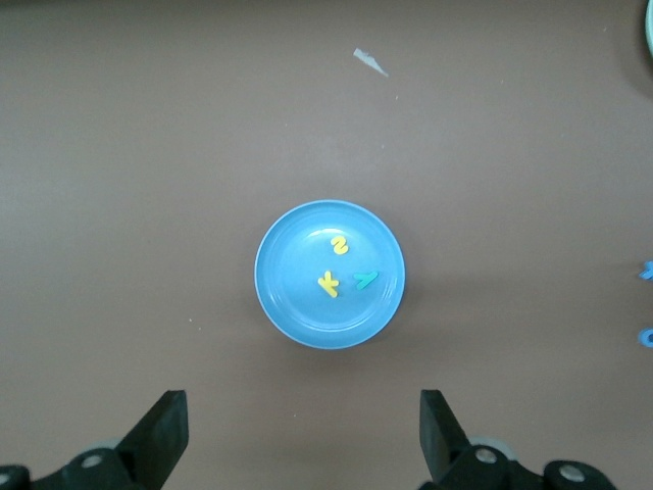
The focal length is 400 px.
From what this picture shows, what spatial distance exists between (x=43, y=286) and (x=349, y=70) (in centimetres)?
52.8

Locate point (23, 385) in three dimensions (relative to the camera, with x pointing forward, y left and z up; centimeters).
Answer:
(58.4, 45.5, -20.2)

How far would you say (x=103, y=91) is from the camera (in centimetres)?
53.6

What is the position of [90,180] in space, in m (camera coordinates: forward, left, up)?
(0.550, 0.335, 0.097)

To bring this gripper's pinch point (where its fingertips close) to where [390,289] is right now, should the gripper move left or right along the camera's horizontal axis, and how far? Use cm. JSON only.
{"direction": "right", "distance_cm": 9.1}

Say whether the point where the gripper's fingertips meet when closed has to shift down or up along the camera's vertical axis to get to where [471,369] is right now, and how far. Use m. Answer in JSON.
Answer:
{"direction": "down", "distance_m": 0.102}

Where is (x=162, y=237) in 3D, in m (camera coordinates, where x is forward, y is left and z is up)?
(0.551, 0.233, 0.017)

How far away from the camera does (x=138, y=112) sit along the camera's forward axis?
1.759ft

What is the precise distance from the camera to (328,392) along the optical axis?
556 millimetres

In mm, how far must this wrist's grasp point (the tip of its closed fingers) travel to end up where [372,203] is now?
391

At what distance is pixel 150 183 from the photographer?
0.545 metres

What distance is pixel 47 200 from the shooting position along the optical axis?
1.825 feet

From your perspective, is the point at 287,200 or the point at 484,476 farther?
the point at 287,200

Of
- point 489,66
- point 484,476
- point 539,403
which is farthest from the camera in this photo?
point 539,403

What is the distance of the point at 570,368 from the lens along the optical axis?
0.533 meters

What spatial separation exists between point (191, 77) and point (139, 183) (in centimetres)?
16.1

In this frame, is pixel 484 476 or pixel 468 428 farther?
pixel 468 428

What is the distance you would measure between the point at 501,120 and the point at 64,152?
59.5 cm

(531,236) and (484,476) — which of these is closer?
(484,476)

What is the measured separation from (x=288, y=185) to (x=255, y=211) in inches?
2.27

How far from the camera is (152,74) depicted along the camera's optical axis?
0.530 metres

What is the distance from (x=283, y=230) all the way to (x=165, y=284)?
0.618ft

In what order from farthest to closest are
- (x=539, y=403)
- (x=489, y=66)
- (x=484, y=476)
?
1. (x=539, y=403)
2. (x=489, y=66)
3. (x=484, y=476)

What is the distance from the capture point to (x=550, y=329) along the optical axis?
0.530m

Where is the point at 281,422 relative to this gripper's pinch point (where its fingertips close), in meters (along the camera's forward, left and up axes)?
(0.401, 0.059, -0.185)

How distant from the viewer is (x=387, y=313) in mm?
520

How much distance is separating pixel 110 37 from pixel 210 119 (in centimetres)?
17.6
